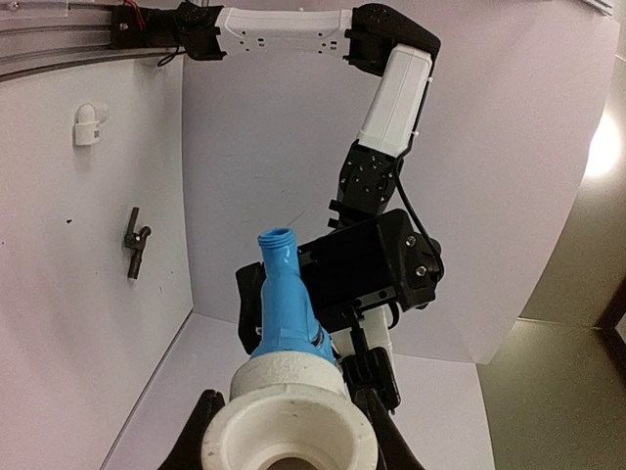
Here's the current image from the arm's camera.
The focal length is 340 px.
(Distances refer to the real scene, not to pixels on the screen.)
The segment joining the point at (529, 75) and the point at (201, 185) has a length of 31.2 inches.
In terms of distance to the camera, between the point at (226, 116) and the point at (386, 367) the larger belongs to the point at (226, 116).
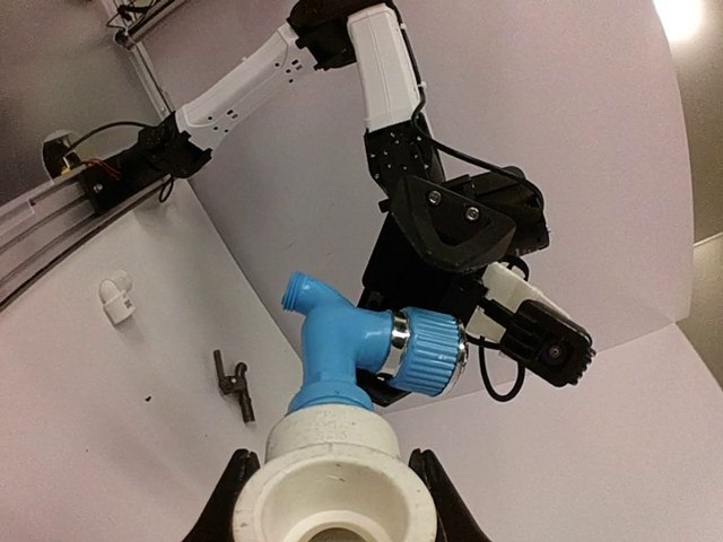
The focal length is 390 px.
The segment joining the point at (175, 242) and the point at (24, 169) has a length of 11.7 inches.
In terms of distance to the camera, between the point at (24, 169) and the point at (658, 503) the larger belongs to the point at (658, 503).
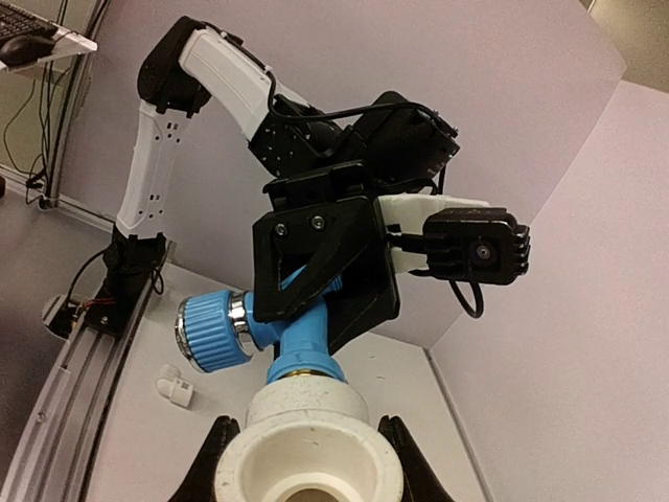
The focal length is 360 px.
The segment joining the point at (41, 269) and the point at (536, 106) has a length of 41.1 inches.
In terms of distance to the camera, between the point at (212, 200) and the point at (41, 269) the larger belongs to the point at (212, 200).
